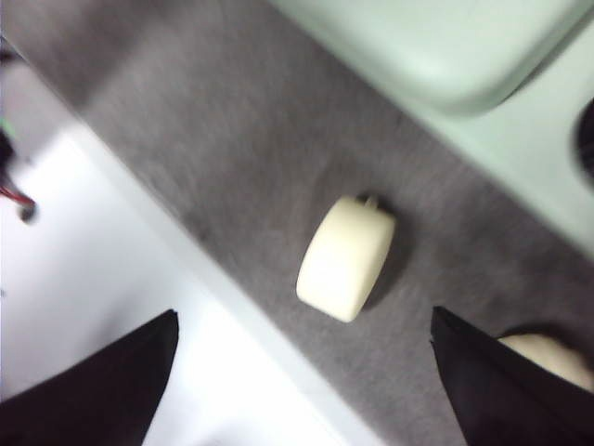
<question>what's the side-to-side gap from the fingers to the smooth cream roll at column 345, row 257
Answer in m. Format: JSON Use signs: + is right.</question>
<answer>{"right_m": 0.019}</answer>
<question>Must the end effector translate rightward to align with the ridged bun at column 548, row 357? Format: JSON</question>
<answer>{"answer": true}</answer>
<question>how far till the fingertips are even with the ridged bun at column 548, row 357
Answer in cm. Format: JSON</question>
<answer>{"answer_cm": 5.1}</answer>
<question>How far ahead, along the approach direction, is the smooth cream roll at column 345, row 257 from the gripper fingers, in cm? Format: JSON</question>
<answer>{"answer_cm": 8.0}</answer>
